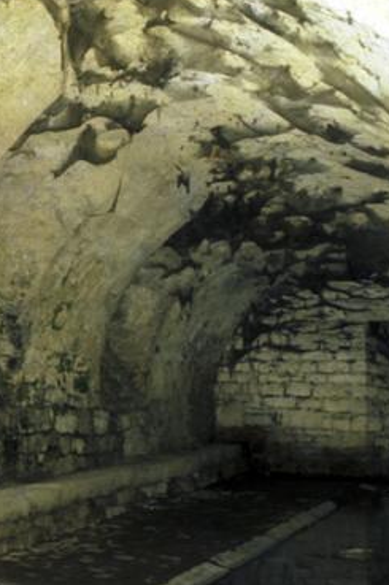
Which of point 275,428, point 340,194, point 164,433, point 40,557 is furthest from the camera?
point 275,428

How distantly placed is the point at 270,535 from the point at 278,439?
12.4 feet

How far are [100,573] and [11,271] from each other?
6.65ft

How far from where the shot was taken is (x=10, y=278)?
20.5 ft

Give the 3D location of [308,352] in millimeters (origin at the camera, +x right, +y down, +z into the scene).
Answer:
(1290, 679, 10690)

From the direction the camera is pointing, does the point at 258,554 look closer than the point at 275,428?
Yes

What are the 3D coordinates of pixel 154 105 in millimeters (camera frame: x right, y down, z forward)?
(-236, -1113, 5555)

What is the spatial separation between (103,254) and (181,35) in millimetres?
2518

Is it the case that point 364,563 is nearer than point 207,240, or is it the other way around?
point 364,563

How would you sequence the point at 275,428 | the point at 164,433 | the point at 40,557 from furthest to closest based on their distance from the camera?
the point at 275,428 → the point at 164,433 → the point at 40,557

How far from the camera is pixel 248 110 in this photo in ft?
18.5

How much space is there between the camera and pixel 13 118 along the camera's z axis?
4898 millimetres

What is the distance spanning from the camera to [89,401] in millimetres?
7430

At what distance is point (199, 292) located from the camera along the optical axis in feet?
29.2

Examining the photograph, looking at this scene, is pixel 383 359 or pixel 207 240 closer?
pixel 207 240

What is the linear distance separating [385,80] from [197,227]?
3.84 metres

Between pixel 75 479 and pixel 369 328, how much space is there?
488cm

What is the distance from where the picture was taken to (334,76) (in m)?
4.52

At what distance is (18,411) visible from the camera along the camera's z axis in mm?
6417

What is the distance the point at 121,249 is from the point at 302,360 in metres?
4.21

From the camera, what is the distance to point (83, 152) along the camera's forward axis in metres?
5.78

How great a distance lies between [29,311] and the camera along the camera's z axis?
21.3 feet

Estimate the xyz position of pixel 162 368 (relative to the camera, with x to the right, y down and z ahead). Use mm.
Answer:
(-301, 720, 8946)
